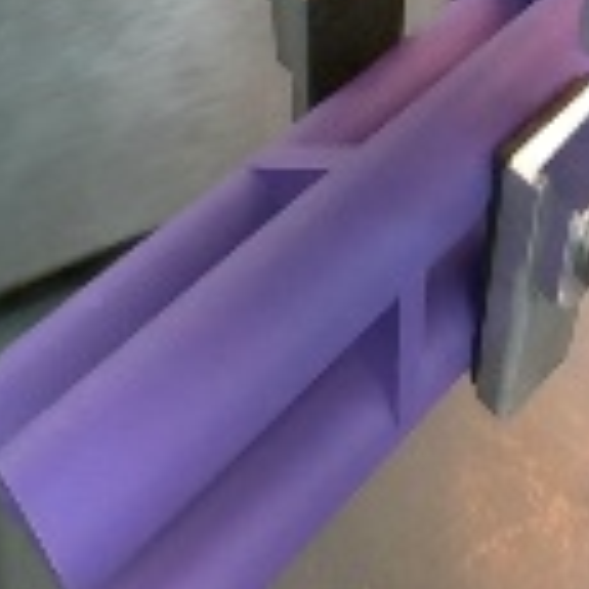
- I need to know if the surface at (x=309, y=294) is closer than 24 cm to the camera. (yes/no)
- Yes.
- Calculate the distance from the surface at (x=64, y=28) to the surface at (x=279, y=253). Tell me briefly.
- About 22 cm, straight-line.
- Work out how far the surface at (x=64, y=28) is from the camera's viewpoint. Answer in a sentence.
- I'd estimate 30 cm.
